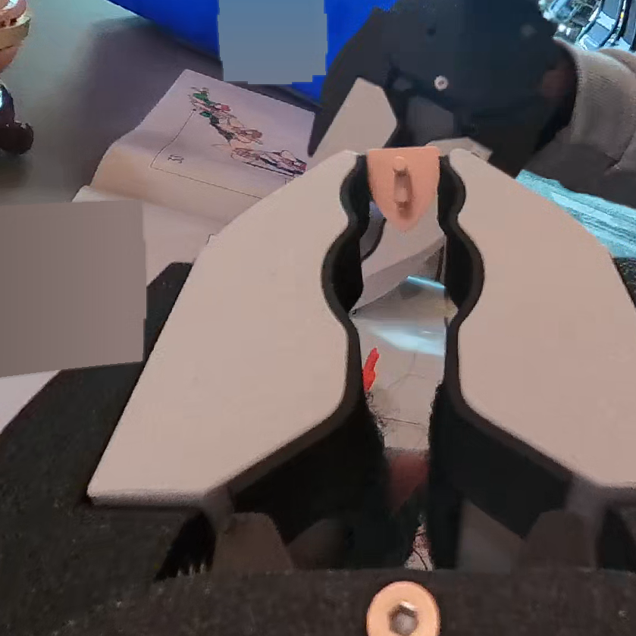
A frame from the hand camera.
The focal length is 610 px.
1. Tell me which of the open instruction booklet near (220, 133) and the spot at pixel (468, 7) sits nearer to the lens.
I'd say the spot at pixel (468, 7).
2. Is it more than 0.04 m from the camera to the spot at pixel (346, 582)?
yep
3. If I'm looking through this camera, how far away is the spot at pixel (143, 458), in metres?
It's about 0.075 m away.
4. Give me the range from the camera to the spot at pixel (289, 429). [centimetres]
Roughly 7.4 cm.
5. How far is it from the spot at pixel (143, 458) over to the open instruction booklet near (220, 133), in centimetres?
Around 31.9 cm, point to point.
